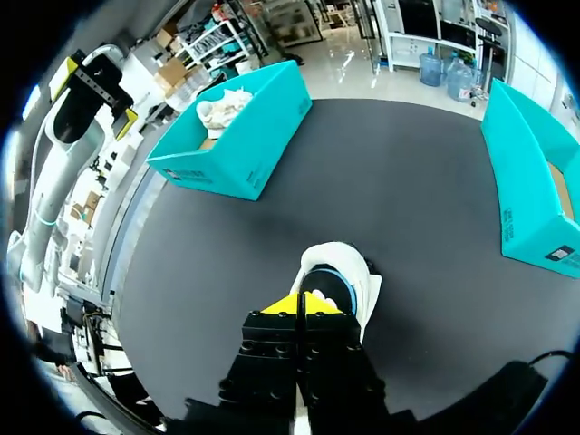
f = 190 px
The spot at pixel (425,278) — depth?
201 millimeters.
Camera distance of the spot at pixel (321,73)?
2069 millimeters.
How far into the scene is the spot at pixel (169,338), counting from the camera?
288 millimeters.
Work out whether the spot at pixel (383,334) or the spot at pixel (350,266) is the more distant one.
The spot at pixel (383,334).
For the spot at pixel (283,314) and the spot at pixel (214,178), which is farther from the camera?
The spot at pixel (214,178).
Report the point-to-point distance between the spot at pixel (214,178) and the spot at pixel (383,334).
362 millimeters.
How far is the spot at pixel (425,278) to the spot at pixel (169,338)?
497 millimeters.
